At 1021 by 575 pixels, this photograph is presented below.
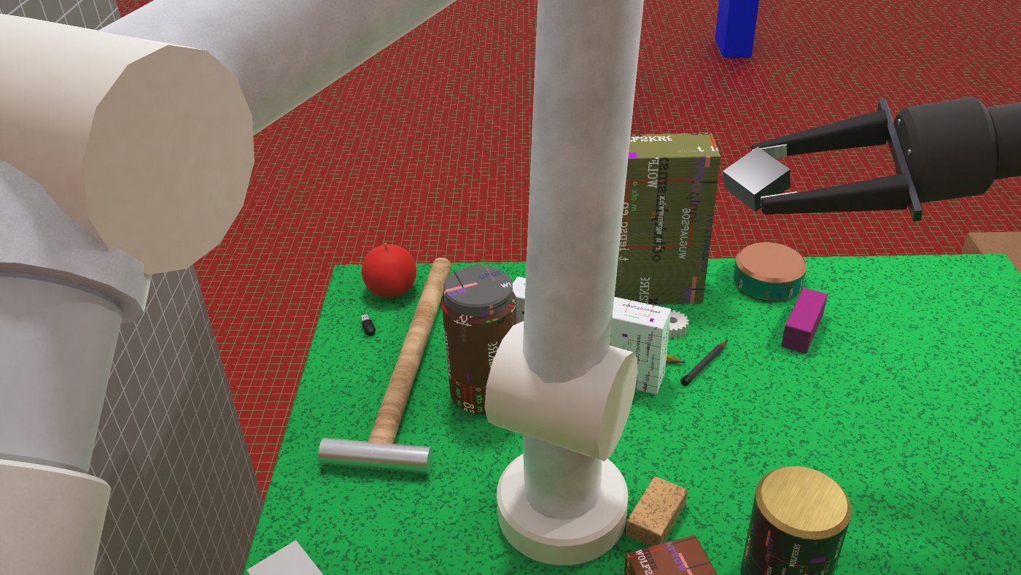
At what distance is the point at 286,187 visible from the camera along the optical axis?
2821 mm

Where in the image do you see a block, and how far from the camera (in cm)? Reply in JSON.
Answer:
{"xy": [804, 320], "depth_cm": 101.9}

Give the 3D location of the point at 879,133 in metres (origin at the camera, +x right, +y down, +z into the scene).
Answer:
(0.301, -0.126, 0.738)

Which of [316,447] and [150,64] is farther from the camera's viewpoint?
[316,447]

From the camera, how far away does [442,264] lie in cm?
114.2

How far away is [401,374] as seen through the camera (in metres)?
0.98

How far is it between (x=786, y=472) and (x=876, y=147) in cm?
244.7

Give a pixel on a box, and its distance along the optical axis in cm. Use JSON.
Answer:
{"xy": [656, 512], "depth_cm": 82.2}

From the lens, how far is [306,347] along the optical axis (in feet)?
7.20

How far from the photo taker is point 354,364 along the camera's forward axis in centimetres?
103.1

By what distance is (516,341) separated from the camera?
73.8 cm

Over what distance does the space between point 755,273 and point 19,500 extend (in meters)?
0.92

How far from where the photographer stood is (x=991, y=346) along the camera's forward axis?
1023 mm

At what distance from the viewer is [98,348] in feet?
1.11

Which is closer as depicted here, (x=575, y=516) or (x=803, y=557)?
(x=803, y=557)

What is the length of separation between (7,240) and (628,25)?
39.4cm

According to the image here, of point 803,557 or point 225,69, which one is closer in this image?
point 225,69

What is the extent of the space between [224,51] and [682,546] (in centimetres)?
58.2

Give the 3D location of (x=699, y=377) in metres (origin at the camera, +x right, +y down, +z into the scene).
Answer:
(0.208, 0.099, 0.996)
